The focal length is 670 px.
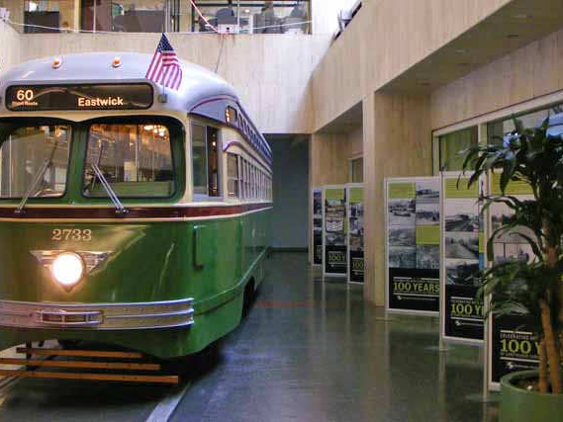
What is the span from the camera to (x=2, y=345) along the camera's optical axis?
19.3 feet

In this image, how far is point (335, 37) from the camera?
17553mm

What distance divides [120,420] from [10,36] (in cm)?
1477

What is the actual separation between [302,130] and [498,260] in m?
13.0

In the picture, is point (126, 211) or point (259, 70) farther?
point (259, 70)

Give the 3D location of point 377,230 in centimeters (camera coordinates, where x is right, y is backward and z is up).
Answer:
(162, -1131, -33)

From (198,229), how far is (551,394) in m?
3.28

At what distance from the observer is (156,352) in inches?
229

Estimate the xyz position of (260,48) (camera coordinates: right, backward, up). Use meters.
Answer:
(-0.57, -18.43, 4.48)

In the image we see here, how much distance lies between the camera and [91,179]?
600 cm

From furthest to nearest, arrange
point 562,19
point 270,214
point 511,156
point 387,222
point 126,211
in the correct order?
point 270,214
point 387,222
point 562,19
point 126,211
point 511,156

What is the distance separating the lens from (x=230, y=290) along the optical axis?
278 inches

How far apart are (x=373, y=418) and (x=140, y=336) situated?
2.09m

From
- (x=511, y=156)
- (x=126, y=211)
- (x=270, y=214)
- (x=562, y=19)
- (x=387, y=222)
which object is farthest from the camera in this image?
(x=270, y=214)

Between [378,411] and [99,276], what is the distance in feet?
8.69

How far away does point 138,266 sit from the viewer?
5753mm

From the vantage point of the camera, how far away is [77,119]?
5.97m

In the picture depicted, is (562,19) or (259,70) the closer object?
(562,19)

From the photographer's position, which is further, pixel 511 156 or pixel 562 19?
pixel 562 19

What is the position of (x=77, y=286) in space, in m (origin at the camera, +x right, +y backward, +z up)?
(-1.74, -5.68, -0.64)

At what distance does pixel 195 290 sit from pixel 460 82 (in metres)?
6.00

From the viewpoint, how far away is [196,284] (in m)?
6.08

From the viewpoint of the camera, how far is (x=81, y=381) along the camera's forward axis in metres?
6.78
